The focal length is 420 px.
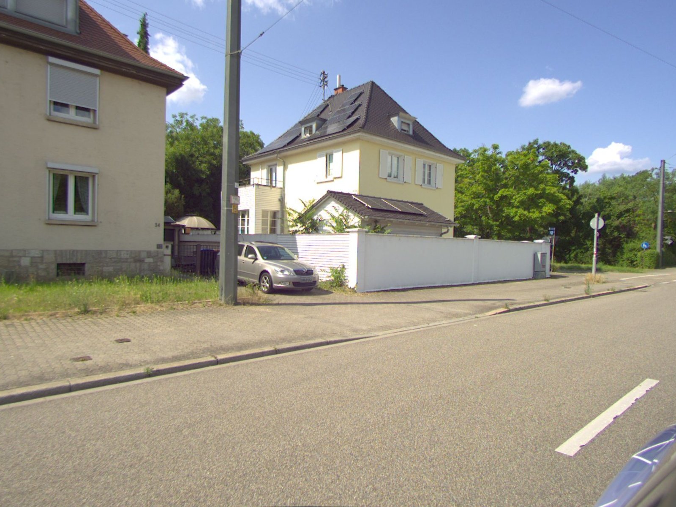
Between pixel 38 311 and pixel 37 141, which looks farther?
pixel 37 141

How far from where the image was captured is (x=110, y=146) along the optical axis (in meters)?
13.3

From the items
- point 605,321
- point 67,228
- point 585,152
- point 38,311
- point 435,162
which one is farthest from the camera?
point 585,152

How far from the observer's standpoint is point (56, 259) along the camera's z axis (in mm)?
12305

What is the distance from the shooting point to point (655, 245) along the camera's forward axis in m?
46.2

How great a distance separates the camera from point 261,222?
991 inches

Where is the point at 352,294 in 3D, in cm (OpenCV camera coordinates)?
(42, 120, 1282)

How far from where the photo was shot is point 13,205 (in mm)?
11499

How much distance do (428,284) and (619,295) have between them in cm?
678

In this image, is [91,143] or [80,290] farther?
[91,143]

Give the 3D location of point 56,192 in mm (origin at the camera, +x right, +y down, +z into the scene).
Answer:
(-8909, -1852, 12674)

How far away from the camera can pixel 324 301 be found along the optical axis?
11257 millimetres

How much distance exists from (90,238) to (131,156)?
117 inches

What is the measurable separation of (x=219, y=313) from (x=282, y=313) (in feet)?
4.47

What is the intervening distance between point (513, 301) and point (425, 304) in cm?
285

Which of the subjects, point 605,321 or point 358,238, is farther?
point 358,238

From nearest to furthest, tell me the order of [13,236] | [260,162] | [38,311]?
[38,311]
[13,236]
[260,162]

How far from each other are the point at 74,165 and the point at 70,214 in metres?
1.49

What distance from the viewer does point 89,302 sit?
27.9ft

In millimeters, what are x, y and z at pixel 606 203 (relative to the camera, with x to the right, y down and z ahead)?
(30592, -5523, 50120)

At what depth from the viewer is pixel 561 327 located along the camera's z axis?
8.77 meters

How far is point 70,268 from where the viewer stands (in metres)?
12.7

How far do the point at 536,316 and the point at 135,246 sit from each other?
12.3 meters
